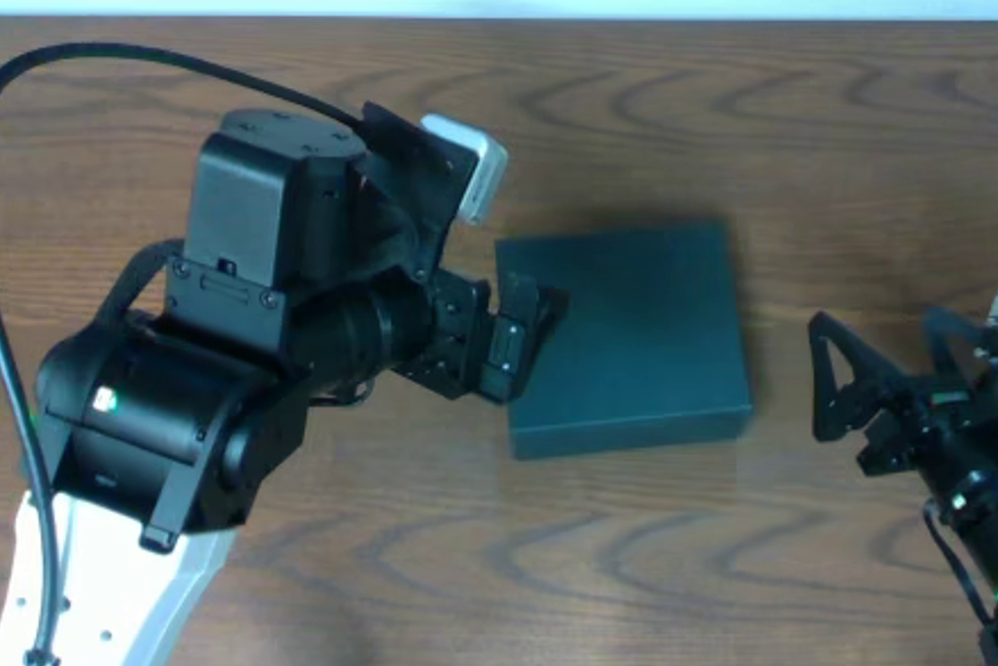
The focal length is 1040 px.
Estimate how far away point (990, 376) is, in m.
0.659
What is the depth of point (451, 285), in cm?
50.5
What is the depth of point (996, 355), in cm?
65.3
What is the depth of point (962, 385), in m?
0.601
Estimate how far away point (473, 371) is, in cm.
52.7
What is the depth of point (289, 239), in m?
0.408
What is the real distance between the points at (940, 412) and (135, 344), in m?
0.416
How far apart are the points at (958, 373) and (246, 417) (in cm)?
41.0
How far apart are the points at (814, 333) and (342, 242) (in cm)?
32.4
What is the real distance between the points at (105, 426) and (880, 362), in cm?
40.5
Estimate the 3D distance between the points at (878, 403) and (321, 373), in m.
0.313
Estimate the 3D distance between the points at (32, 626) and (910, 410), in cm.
44.2
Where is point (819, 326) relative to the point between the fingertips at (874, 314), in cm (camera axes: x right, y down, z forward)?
-4.2, 0.9, -3.1
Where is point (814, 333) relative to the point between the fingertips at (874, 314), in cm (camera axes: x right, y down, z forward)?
-4.4, 1.3, -2.7
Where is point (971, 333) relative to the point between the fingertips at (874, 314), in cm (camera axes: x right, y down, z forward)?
6.1, 1.2, -0.6
